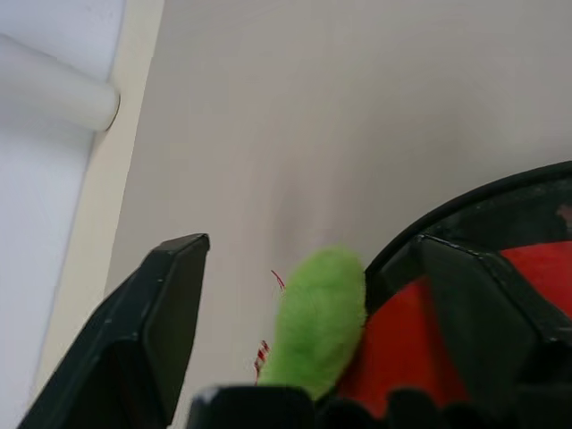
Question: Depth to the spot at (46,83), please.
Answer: 18.0 inches

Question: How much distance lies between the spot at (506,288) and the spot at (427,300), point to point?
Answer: 1.3 inches

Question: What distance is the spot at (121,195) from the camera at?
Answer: 16.3 inches

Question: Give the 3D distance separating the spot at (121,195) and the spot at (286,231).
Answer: 12.0 inches

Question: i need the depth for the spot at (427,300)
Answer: 3.9 inches

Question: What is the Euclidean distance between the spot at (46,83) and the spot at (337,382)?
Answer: 20.9 inches

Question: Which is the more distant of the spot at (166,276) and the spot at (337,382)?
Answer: the spot at (337,382)

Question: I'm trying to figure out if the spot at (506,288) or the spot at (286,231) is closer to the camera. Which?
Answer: the spot at (506,288)

